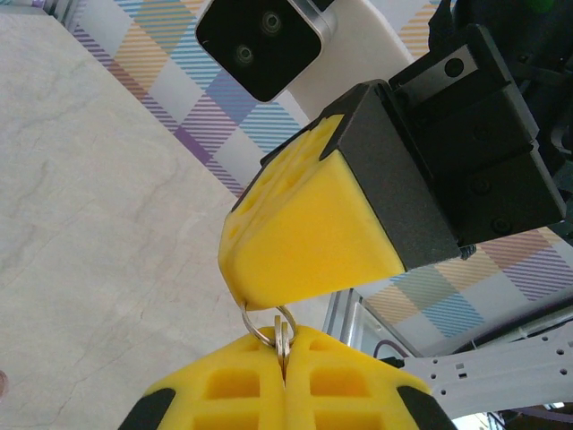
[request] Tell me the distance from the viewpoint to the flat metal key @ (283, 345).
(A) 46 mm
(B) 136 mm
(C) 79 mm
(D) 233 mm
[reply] C
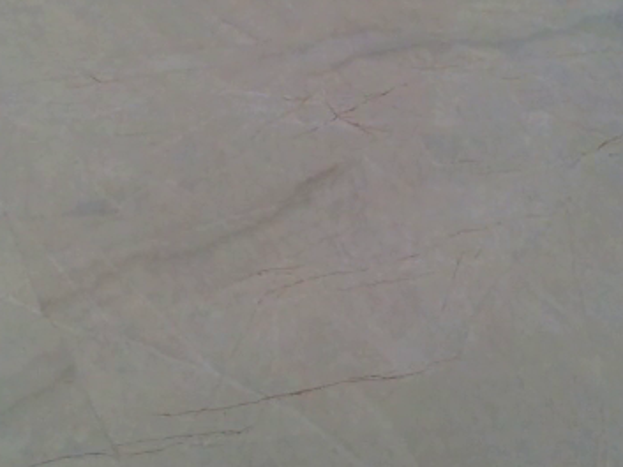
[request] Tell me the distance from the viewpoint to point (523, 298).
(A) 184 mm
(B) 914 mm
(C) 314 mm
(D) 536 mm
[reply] A
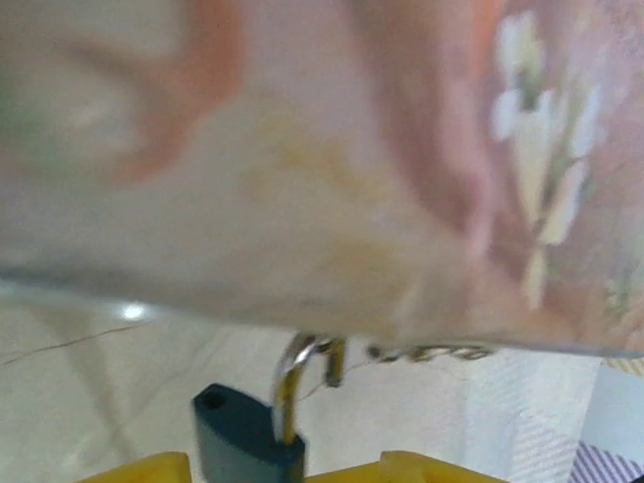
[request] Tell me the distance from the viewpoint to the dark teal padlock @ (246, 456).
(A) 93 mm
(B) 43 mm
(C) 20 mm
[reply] A
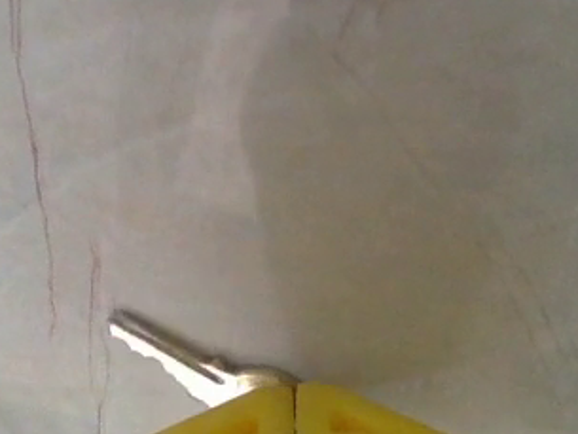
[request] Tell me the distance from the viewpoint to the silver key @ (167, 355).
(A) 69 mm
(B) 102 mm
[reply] B
